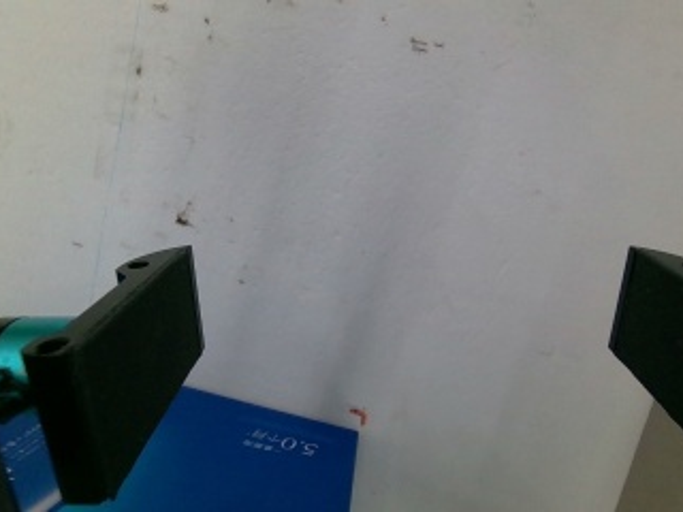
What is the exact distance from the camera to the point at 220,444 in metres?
0.21

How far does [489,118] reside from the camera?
0.722ft

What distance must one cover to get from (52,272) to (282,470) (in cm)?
15.9

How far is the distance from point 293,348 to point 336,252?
5.5 centimetres

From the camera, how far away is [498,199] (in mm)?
224

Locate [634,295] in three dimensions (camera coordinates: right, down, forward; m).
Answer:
(0.061, 0.008, 0.092)

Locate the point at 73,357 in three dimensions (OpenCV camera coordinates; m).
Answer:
(-0.036, 0.014, 0.064)

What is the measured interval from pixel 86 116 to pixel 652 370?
25.8 centimetres

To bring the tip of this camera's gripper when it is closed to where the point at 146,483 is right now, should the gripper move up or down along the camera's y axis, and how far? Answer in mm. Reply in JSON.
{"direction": "down", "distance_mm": 80}

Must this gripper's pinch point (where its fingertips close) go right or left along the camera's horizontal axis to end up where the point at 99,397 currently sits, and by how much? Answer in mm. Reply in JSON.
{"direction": "left", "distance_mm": 50}

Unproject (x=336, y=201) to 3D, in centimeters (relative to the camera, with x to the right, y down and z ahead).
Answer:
(-0.2, -2.7, 23.2)

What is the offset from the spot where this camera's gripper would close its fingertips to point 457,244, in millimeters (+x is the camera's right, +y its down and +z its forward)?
(43, -13, 116)

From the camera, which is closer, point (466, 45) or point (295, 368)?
point (466, 45)

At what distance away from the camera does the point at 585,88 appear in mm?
214

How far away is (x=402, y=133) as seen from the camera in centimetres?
22.5

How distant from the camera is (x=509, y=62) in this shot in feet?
0.71

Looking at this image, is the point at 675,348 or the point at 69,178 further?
the point at 69,178

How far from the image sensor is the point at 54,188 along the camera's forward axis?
0.24 metres

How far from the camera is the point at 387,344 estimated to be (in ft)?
0.78

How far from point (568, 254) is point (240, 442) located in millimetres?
181

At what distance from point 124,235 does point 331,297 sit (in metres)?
0.11

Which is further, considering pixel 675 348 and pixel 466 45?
pixel 466 45

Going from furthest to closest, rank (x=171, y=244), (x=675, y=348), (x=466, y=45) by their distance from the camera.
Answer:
1. (x=171, y=244)
2. (x=466, y=45)
3. (x=675, y=348)

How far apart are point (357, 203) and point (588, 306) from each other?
0.13m

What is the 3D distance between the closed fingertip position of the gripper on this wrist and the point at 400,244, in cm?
12.0

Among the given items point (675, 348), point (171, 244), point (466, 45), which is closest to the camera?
point (675, 348)

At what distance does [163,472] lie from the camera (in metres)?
0.19
